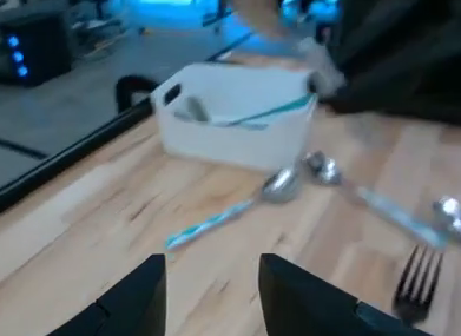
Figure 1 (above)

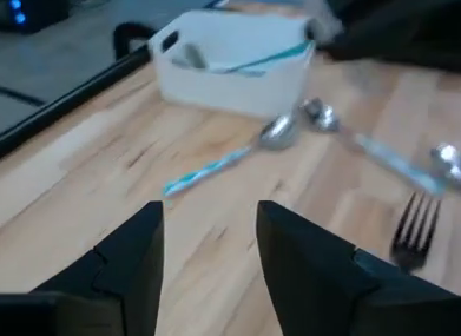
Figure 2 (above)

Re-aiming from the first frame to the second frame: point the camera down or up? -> down
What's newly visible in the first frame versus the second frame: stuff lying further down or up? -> up
